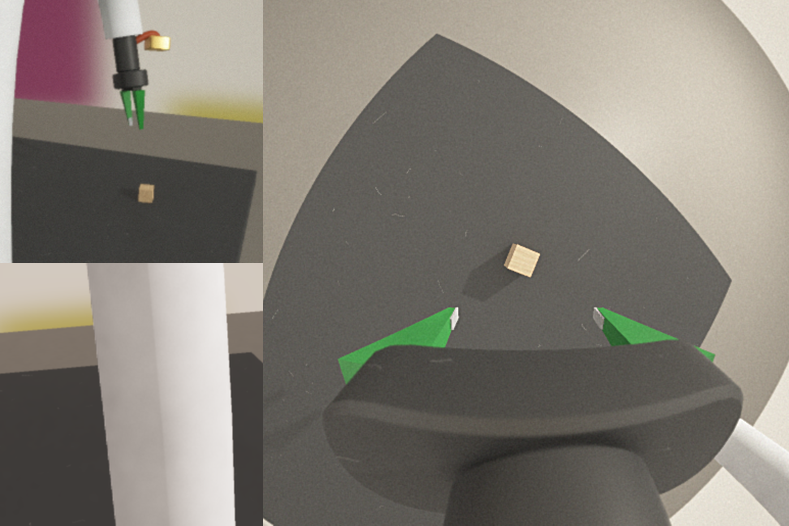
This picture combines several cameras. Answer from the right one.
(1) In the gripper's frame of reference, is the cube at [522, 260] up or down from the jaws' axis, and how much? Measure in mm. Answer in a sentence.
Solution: According to the wrist camera, the cube at [522, 260] sits relative to the claw's center line at 6 millimeters up.
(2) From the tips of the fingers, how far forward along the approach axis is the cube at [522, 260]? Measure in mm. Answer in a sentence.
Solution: The forward offset of the cube at [522, 260] from the gripper's fingertips along the gripper's pointing direction is 115 millimeters.
